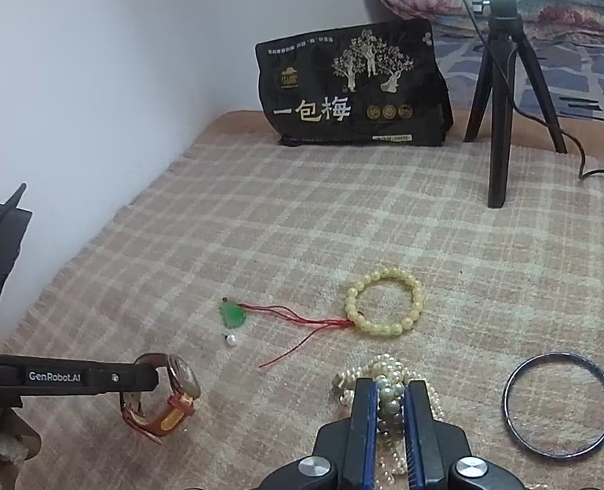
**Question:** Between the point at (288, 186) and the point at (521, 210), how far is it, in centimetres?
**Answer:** About 24.9 centimetres.

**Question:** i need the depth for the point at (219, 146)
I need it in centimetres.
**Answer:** The camera is 60.7 centimetres from the point at (219, 146).

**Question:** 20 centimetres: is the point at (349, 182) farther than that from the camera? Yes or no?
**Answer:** yes

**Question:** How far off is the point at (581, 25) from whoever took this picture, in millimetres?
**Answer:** Estimated at 717 millimetres.

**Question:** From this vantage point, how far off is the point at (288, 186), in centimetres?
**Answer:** The point at (288, 186) sits about 44.6 centimetres away.

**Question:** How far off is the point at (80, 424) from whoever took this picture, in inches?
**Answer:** Around 10.8 inches.

